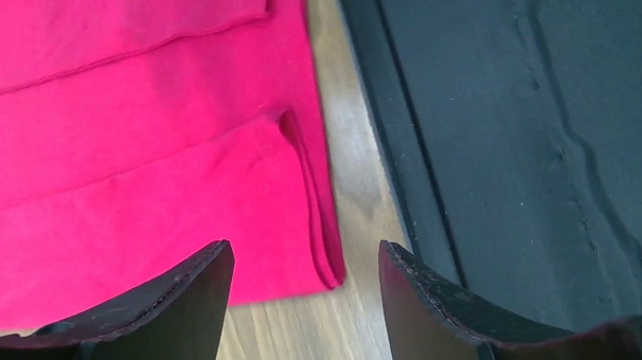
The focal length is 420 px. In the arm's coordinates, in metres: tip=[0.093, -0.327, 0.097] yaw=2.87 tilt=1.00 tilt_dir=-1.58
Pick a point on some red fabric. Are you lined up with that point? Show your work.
Red fabric: pixel (152, 122)
Going straight down, the gripper lands at: (368, 239)
Gap right in the image ≈ -0.144 m
Gap up in the image ≈ 0.077 m
Image right, in the arm's axes = (cos(yaw), sin(yaw)) = (cos(2.87), sin(2.87)) = (-0.963, 0.268)
Image up, in the arm's axes = (-sin(yaw), cos(yaw)) = (-0.268, -0.963)
Move = gap right × image right + gap up × image up = -0.144 × (-0.963, 0.268) + 0.077 × (-0.268, -0.963) = (0.118, -0.113) m
Target = tip + move = (0.093, -0.327) + (0.118, -0.113) = (0.211, -0.440) m
Length of the move = √(0.118² + (-0.113)²) = 0.163 m
Lined up (within 0.02 m)? 0.163 ≥ 0.02, so no
